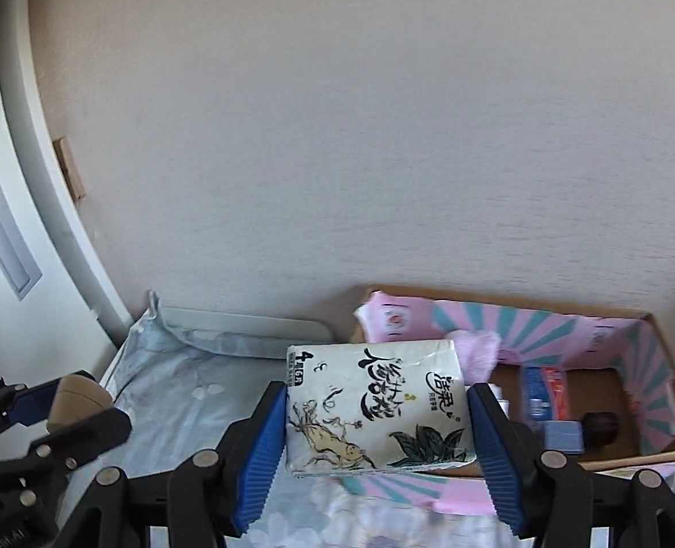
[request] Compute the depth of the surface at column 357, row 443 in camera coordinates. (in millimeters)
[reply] 94 mm
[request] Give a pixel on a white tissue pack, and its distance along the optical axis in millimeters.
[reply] column 376, row 408, 100 mm
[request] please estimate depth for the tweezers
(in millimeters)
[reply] No tweezers in view, so I can't say.
